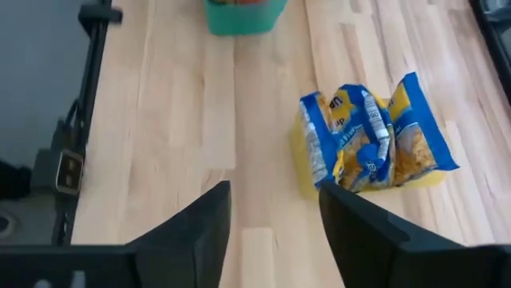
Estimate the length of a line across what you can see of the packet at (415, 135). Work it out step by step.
Real size ≈ 11.1 cm
Edges: (400, 82), (426, 173)
Size in pixels = √((426 − 400)² + (173 − 82)²) = 95 px
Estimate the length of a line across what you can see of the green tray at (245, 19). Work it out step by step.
Real size ≈ 11.3 cm
Edges: (207, 17), (277, 17)
Size in pixels = 277 − 207 = 70 px
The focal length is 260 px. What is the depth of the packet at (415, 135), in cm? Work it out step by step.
Depth = focal length × real size ÷ size in pixels = 260 × 11.1 ÷ 95 = 30.4 cm
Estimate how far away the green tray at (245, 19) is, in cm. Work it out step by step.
Depth = focal length × real size ÷ size in pixels = 260 × 11.3 ÷ 70 = 42.0 cm
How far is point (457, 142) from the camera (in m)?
0.441
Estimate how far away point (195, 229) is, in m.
0.064
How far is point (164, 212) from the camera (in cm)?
32.7
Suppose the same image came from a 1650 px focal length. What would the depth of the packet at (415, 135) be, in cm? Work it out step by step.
Depth = focal length × real size ÷ size in pixels = 1650 × 11.1 ÷ 95 = 192.8 cm
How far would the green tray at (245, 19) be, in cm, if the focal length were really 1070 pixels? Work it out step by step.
Depth = focal length × real size ÷ size in pixels = 1070 × 11.3 ÷ 70 = 172.7 cm
